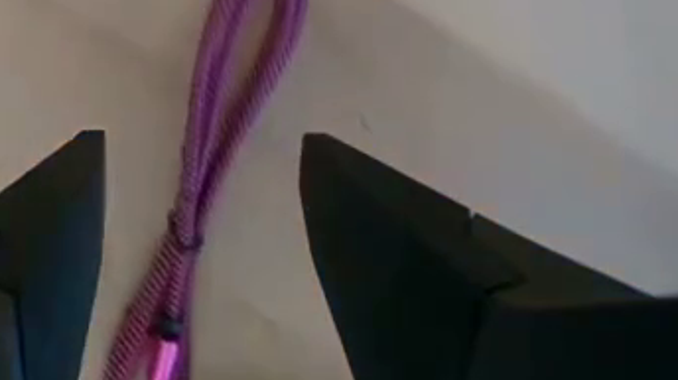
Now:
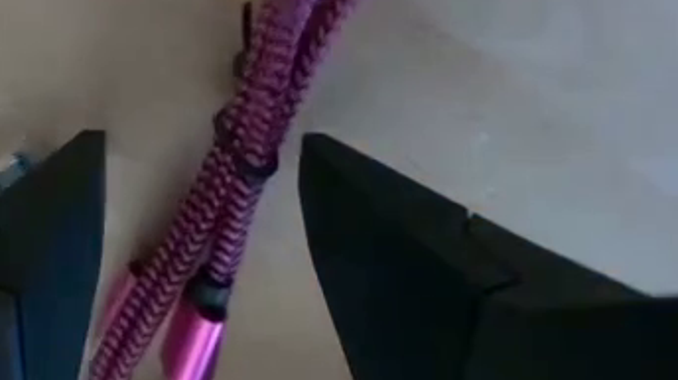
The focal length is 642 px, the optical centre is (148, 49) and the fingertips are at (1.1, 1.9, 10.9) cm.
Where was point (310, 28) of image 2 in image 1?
[212, 164]
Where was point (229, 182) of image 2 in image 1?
[175, 254]
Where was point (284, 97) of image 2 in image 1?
[198, 202]
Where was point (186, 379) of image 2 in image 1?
out of view
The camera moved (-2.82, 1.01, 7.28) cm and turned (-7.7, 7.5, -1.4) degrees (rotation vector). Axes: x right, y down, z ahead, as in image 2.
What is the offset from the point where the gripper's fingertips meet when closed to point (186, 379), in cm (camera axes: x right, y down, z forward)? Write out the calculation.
Same point in image 1: out of view, so can't triangulate
Estimated depth ≈ 11.9 cm
Right of the camera = (x − centre x) × depth / focal length = (186 − 148) × 11.9 / 642 = 0.7 cm
Down from the camera = (y − centre y) × depth / focal length = (379 − 49) × 11.9 / 642 = 6.1 cm
Offset = (right, down, depth) − fingertips = (0.7, 6.1, 11.9) − (1.1, 1.9, 10.9) = (-0.4, 4.2, 1.0) cm
Would the fingertips close on that exact spot? no
